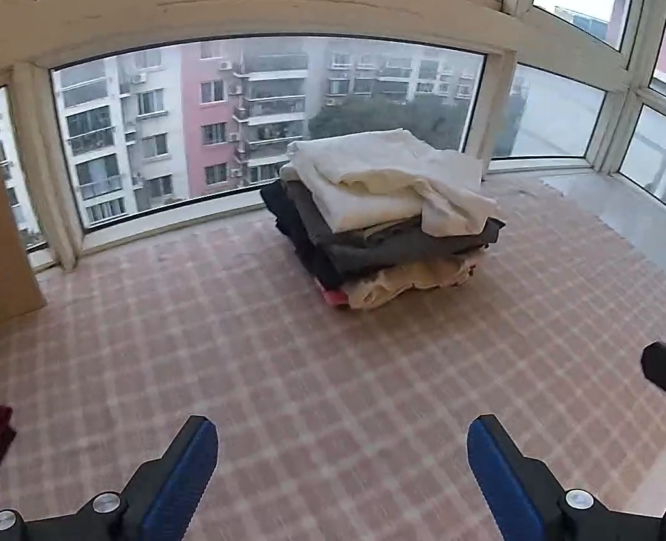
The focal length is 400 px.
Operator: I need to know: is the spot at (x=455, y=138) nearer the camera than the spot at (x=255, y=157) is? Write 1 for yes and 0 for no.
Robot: 0
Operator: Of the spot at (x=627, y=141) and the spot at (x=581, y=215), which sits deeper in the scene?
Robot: the spot at (x=627, y=141)
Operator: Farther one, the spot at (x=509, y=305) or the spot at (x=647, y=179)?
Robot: the spot at (x=647, y=179)
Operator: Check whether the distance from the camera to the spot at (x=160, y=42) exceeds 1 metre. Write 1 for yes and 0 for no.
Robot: 0
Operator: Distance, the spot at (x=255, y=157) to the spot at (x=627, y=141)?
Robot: 1.343 metres
